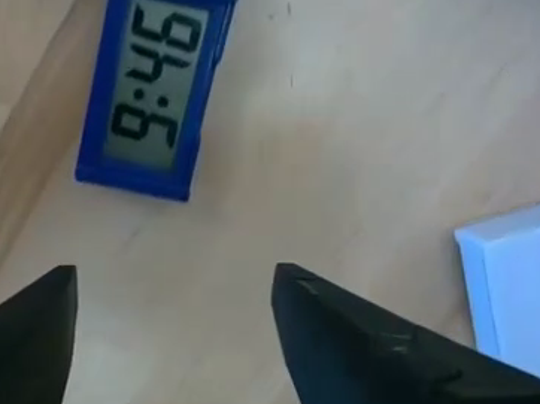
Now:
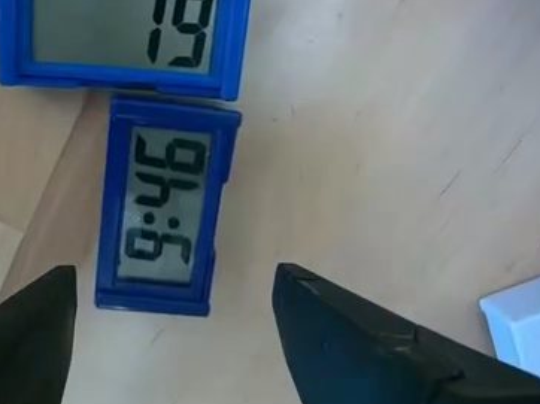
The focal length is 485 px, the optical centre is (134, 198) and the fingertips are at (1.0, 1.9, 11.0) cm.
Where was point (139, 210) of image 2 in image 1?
[130, 85]
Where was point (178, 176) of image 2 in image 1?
[172, 53]
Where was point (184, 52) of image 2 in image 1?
out of view
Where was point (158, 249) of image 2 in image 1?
[145, 129]
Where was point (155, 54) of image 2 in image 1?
out of view
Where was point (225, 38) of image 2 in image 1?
out of view
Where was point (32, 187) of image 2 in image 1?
[26, 60]
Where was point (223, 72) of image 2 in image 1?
out of view
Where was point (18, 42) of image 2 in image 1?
out of view
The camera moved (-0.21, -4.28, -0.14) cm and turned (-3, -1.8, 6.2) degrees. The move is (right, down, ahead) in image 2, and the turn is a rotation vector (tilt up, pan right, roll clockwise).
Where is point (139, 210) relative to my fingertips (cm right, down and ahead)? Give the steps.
Match in image 1: (130, 85)
Lens distortion: small
Without the rotation = (130, 85) rotated by (3, 1.8, -6.2) degrees = (132, 58)
Disparity in y = 58 - 210 = -152 px
Pixels from centre = 58 - 198 = -140 px
Depth = (focal length * move down - pixels from centre * move ahead) / disparity = (485 * (-4.28) - (-140) * (-0.14)) / (-152) = (-2075.8 - 19.6) / (-152) = -2095.4 / (-152) = 13.8 cm
Right of the camera = (x - centre x) * depth / focal length = (139 - 134) * 13.8 / 485 = 0.1 cm
Down from the camera = (y - centre y) * depth / focal length = (210 - 198) * 13.8 / 485 = 0.3 cm
From the fingertips = (right, down, depth) - fingertips = (0.1, 0.3, 13.8) - (1.0, 1.9, 11.0) = (-0.9, -1.6, 2.8) cm
If I closed now, would that point be between the fingertips? no
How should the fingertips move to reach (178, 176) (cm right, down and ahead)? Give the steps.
Match in image 1: (172, 53)
Lens distortion: small
Without the rotation = (172, 53) rotated by (3, 1.8, -6.2) degrees = (171, 20)
Disparity in y = 20 - 176 = -156 px
Pixels from centre = 20 - 198 = -178 px
Depth = (focal length * move down - pixels from centre * move ahead) / disparity = (485 * (-4.28) - (-178) * (-0.14)) / (-156) = (-2075.8 - 24.92) / (-156) = -2100.72 / (-156) = 13.5 cm
Right of the camera = (x - centre x) * depth / focal length = (178 - 134) * 13.5 / 485 = 1.2 cm
Down from the camera = (y - centre y) * depth / focal length = (176 - 198) * 13.5 / 485 = -0.6 cm
From the fingertips = (right, down, depth) - fingertips = (1.2, -0.6, 13.5) - (1.0, 1.9, 11.0) = (0.2, -2.5, 2.5) cm
If I closed now, would that point be between the fingertips? no
